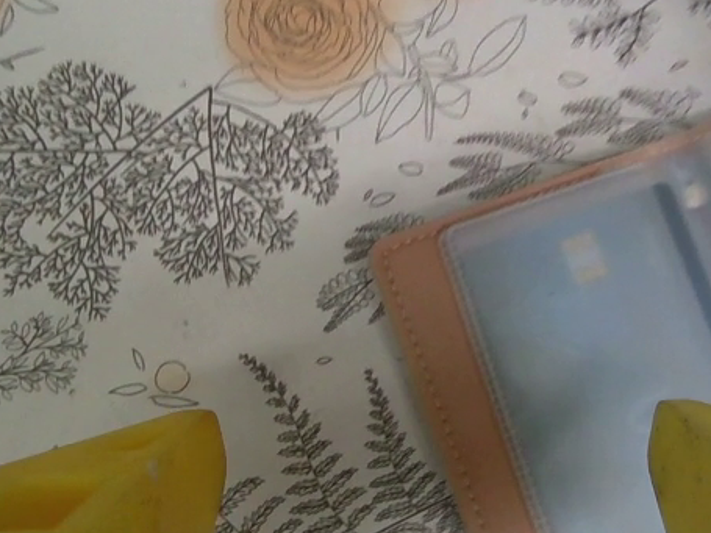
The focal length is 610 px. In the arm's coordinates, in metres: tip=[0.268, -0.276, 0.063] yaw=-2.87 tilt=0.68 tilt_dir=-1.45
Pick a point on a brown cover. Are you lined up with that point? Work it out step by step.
Brown cover: pixel (414, 282)
Spot straight below the gripper: (413, 408)
Gap right in the image: about 0.000 m
Gap up in the image: about 0.028 m
Image right, in the arm's axes = (cos(yaw), sin(yaw)) = (cos(-2.87), sin(-2.87)) = (-0.963, -0.268)
Image up, in the arm's axes = (-sin(yaw), cos(yaw)) = (0.268, -0.963)
Move = gap right * image right + gap up * image up = 0.000 * (-0.963, -0.268) + 0.028 * (0.268, -0.963) = (0.008, -0.027) m
Goal = tip + move = (0.268, -0.276) + (0.008, -0.027) = (0.276, -0.303) m
Length of the move = sqrt(0.008^2 + (-0.027)^2) = 0.028 m
Lined up (within 0.02 m)? 0.028 >= 0.02, so no
